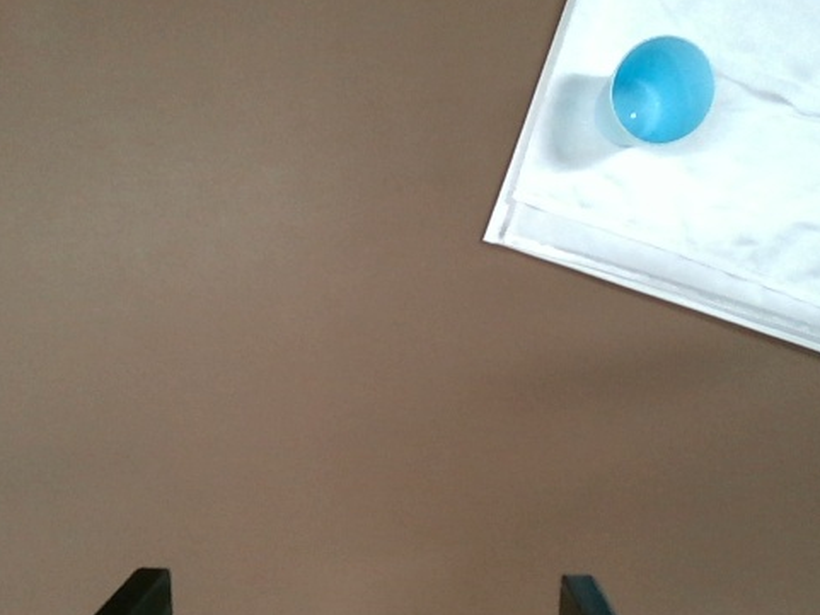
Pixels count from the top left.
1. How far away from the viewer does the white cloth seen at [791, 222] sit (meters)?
0.571 meters
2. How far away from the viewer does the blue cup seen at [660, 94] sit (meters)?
0.523 meters
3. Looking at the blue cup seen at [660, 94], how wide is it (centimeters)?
8.2 centimeters
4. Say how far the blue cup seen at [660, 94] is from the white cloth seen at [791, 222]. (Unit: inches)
6.6 inches
